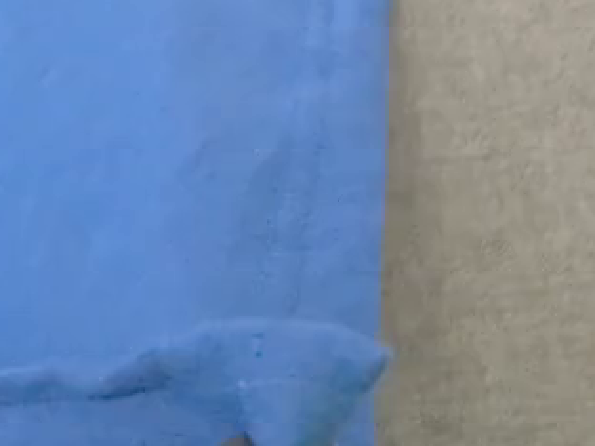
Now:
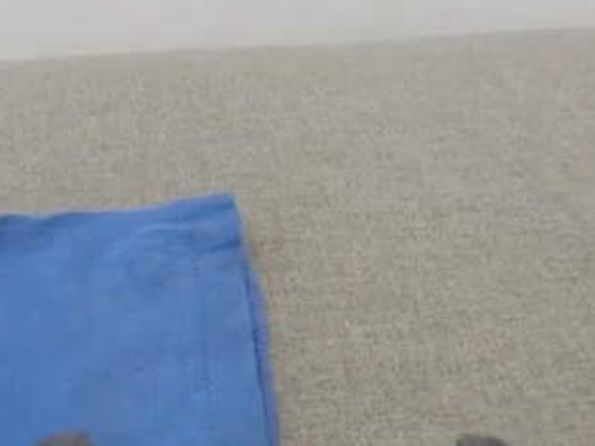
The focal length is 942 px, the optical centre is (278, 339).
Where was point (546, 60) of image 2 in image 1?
out of view
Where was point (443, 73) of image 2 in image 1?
out of view
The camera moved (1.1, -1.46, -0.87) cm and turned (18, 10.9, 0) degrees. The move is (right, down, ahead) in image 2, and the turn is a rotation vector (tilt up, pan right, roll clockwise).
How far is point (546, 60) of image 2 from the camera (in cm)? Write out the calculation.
Same point in image 1: out of view, so can't triangulate
Estimated depth ~ 39.6 cm
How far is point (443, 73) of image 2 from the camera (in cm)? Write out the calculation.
Same point in image 1: out of view, so can't triangulate
Estimated depth ~ 38.2 cm
